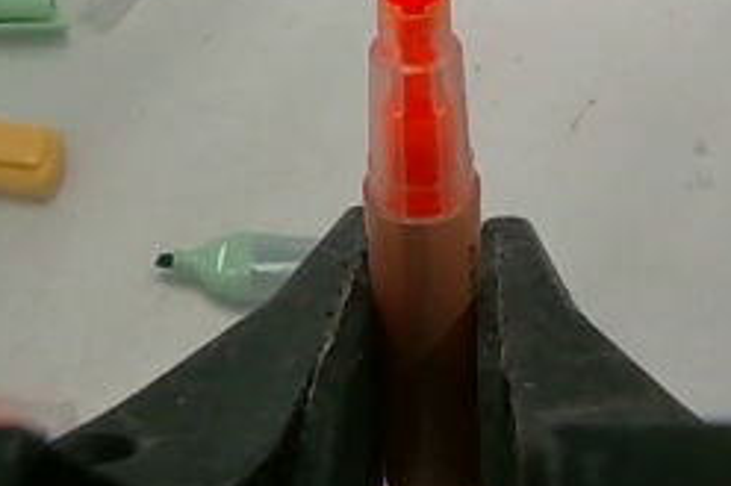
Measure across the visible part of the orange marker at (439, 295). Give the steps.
Physical size ≈ 1.0 cm
Edge pixels: (376, 296), (476, 295)
Size in pixels = √((476 - 376)² + (296 - 295)²) = 100 px
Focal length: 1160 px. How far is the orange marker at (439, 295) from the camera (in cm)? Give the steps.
Distance from the camera = focal length · physical size / size in pixels = 1160 · 1.0 / 100 = 11.6 cm
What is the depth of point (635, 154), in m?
0.47
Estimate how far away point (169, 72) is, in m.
0.44
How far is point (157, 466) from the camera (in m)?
0.07
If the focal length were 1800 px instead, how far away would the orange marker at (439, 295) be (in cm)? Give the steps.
Distance from the camera = focal length · physical size / size in pixels = 1800 · 1.0 / 100 = 18.0 cm
